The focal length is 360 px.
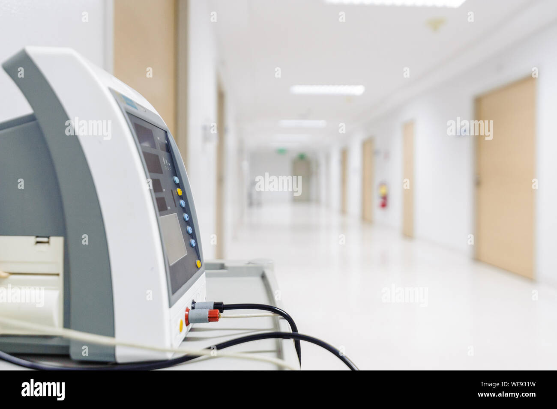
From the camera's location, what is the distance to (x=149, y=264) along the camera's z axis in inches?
19.2

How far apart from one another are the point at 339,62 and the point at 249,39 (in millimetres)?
1432

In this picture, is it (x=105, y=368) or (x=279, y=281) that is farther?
(x=279, y=281)

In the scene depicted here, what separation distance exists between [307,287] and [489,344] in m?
1.53

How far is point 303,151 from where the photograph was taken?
1892cm

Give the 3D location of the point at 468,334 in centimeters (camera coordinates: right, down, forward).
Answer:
(116, 80, 223)

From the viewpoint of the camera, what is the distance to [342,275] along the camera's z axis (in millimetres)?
3732

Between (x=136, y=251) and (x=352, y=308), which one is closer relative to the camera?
(x=136, y=251)

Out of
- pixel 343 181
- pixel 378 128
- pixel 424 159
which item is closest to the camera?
pixel 424 159

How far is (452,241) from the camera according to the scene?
5383 millimetres

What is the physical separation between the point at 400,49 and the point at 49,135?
15.9ft

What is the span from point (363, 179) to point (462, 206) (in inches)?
201

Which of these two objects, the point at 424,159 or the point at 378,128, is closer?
the point at 424,159

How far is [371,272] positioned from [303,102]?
15.6 feet

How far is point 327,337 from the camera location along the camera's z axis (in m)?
2.16

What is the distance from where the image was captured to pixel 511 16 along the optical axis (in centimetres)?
356

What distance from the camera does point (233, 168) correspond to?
265 inches

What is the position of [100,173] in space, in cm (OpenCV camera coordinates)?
(-24, -4, 49)

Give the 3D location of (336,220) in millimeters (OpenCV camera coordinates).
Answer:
(1573, 429, 9875)

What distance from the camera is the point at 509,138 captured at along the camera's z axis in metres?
4.18

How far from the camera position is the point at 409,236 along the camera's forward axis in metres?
6.95

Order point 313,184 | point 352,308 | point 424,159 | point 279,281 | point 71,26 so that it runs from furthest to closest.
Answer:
point 313,184
point 424,159
point 279,281
point 352,308
point 71,26

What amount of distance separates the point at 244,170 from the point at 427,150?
5060mm
